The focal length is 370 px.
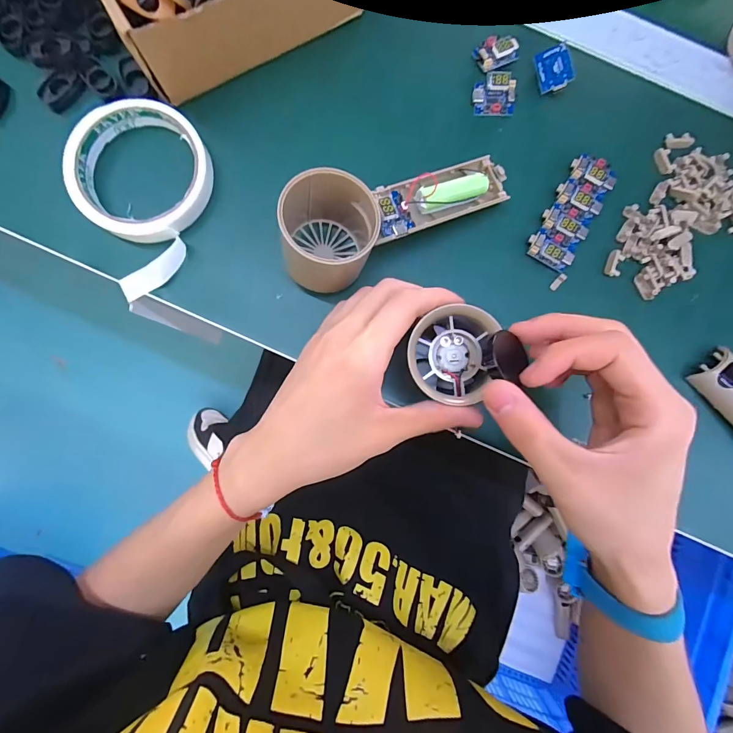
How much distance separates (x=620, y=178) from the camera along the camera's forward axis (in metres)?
0.274

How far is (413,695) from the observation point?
21.6 cm

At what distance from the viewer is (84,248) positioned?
26.0 cm

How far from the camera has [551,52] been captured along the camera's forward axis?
268 mm

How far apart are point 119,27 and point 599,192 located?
0.321 m

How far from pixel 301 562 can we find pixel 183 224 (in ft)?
0.952

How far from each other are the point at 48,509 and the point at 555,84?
1.296 meters

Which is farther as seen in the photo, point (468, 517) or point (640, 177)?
point (468, 517)

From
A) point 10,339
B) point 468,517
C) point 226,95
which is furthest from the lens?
point 10,339

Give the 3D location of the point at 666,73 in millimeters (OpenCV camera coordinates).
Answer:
(222, -217, 278)

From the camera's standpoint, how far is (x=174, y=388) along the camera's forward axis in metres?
1.093

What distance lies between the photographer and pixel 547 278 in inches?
10.62

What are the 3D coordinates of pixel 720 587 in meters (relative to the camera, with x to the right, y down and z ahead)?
(0.606, 0.379, 0.642)

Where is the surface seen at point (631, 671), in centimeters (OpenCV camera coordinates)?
(16.0, 18.5, 22.7)

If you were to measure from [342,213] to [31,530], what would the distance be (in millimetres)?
1159

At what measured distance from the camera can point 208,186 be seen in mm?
264

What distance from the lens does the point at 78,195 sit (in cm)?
25.0

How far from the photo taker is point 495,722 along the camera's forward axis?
0.206 meters

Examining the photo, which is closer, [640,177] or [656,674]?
[656,674]

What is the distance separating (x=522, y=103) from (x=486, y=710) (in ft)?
1.301

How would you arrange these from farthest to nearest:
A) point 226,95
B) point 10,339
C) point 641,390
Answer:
point 10,339 > point 226,95 > point 641,390

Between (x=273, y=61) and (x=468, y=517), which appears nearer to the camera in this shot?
(x=273, y=61)

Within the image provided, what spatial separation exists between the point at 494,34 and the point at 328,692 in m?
0.455
